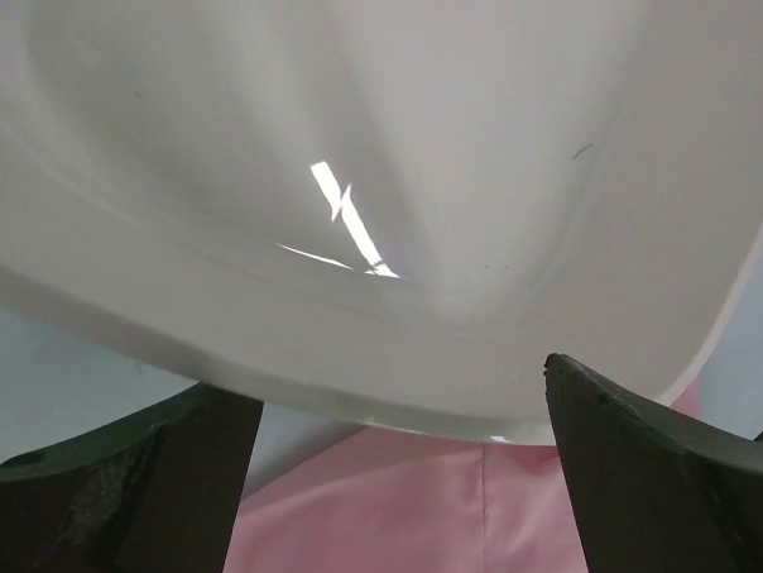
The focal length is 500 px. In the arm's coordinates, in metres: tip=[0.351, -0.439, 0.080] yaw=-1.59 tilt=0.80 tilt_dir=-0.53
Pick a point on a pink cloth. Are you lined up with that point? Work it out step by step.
Pink cloth: pixel (394, 519)
Going straight down, the gripper lands at: (343, 328)
Gap right in the image ≈ 0.022 m
Gap up in the image ≈ -0.093 m
Image right, in the arm's axes = (cos(yaw), sin(yaw)) = (cos(-1.59), sin(-1.59)) = (-0.019, -1.000)
Image up, in the arm's axes = (-sin(yaw), cos(yaw)) = (1.000, -0.019)
Move = gap right · image right + gap up · image up = 0.022 · (-0.019, -1.000) + (-0.093) · (1.000, -0.019) = (-0.093, -0.020) m
Goal = tip + move = (0.351, -0.439) + (-0.093, -0.020) = (0.258, -0.459) m
Length of the move = √((-0.093)² + (-0.020)²) = 0.095 m
Lined up (within 0.02 m)? 0.095 ≥ 0.02, so no
